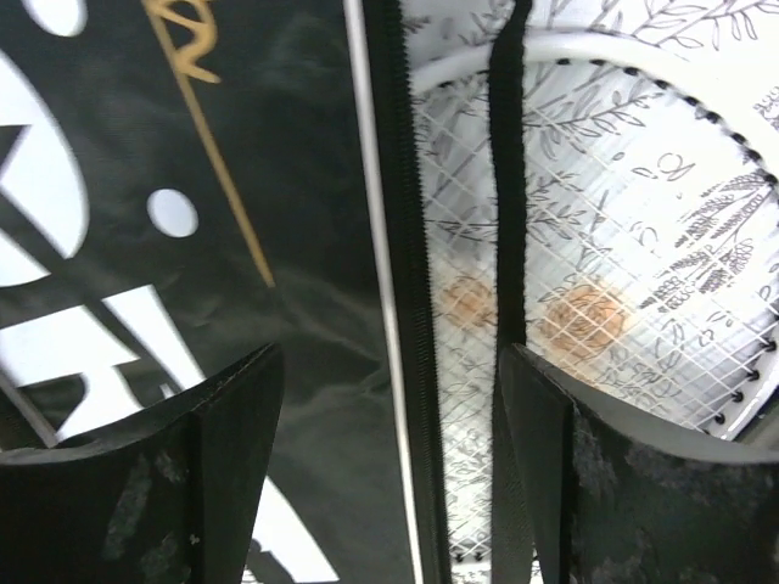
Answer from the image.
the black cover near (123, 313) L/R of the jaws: left
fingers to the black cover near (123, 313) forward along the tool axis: 1.2 inches
